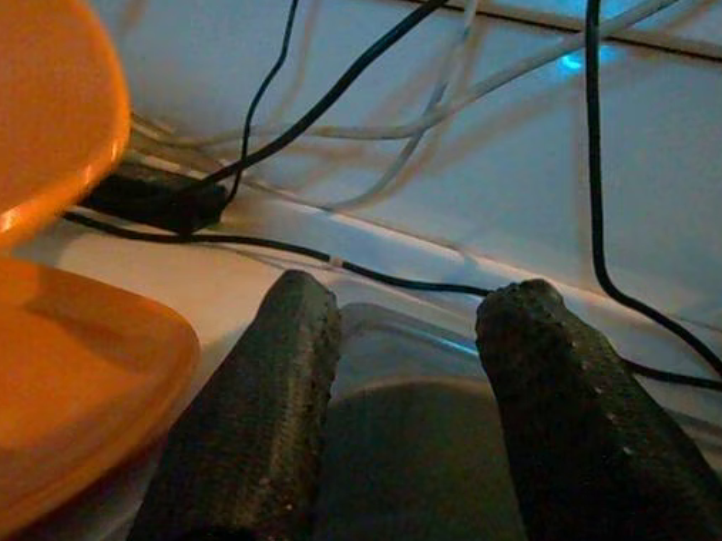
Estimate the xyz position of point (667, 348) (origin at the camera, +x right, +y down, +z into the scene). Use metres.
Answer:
(0.193, 0.049, 0.354)

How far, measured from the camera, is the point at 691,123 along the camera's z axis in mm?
333

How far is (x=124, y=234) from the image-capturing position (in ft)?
1.286

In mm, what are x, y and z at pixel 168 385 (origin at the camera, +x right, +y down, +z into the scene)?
(-72, 43, 214)

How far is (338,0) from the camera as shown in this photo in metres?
0.384

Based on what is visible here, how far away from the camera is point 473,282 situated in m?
0.397

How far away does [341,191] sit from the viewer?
0.429 metres

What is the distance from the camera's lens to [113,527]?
168mm

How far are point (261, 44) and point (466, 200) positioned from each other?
0.616 ft

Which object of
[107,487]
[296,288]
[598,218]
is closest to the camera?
[296,288]

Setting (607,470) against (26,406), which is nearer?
(607,470)

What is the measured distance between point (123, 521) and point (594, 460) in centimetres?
15.2

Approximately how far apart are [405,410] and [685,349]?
190mm

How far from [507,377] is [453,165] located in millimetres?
315

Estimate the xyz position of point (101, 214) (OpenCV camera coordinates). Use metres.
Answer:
(-0.193, -0.042, 0.423)

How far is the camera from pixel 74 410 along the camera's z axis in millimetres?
201

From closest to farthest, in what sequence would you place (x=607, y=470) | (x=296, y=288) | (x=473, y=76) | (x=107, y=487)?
(x=607, y=470) < (x=296, y=288) < (x=107, y=487) < (x=473, y=76)

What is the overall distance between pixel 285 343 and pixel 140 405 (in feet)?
0.493

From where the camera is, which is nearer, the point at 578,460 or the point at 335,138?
the point at 578,460

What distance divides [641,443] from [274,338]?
0.047 m

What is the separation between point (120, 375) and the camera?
221mm

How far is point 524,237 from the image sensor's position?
388 mm

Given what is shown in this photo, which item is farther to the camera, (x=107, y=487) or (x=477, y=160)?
(x=477, y=160)
